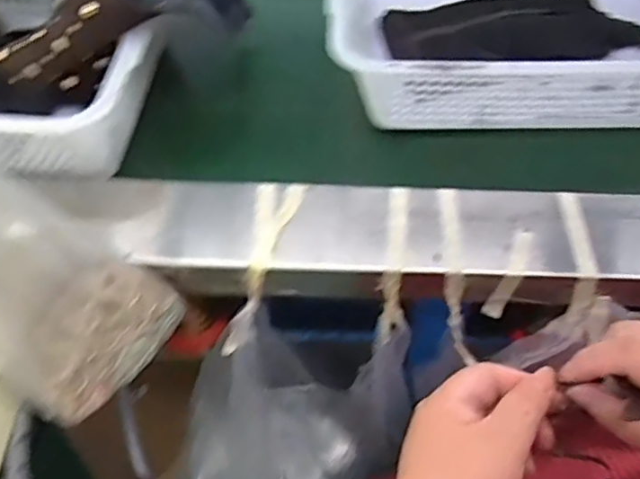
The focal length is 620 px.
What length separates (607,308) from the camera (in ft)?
1.661

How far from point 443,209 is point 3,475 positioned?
392 mm

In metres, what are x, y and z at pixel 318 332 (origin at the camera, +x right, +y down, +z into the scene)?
(0.001, 0.095, 0.640)

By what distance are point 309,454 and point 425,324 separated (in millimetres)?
293

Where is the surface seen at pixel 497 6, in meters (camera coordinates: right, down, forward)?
(0.204, -0.265, 0.702)

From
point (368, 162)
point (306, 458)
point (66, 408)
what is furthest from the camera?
point (306, 458)

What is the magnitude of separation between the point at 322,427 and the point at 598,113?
0.478 metres

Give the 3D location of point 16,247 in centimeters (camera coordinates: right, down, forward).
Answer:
(-19.3, 0.5, 41.7)

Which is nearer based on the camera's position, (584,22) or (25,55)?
(25,55)

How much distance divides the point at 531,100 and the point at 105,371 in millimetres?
433

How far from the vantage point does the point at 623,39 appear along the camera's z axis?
66.8cm

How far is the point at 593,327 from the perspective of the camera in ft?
1.692

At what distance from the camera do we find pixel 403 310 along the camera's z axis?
0.549 metres

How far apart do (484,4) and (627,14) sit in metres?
0.159

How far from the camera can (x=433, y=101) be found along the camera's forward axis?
22.68 inches

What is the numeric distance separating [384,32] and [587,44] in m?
0.223

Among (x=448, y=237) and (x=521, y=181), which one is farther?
(x=521, y=181)

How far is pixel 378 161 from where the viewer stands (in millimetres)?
660

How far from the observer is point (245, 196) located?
0.554m

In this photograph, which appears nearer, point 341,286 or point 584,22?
point 341,286

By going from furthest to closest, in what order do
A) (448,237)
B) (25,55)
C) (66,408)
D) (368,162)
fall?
(368,162)
(25,55)
(448,237)
(66,408)

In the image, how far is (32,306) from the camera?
0.434 meters

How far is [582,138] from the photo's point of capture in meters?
0.615
